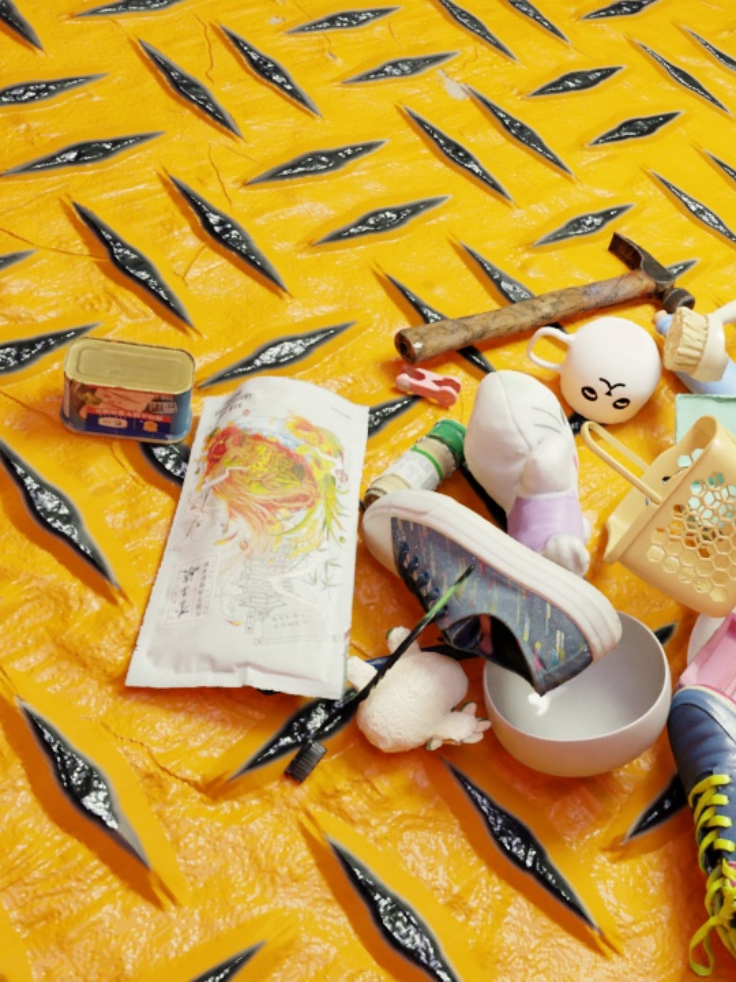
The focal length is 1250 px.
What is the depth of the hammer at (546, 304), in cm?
118.8
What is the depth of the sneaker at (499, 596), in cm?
88.7
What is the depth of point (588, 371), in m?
1.094
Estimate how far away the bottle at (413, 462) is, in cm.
101.2
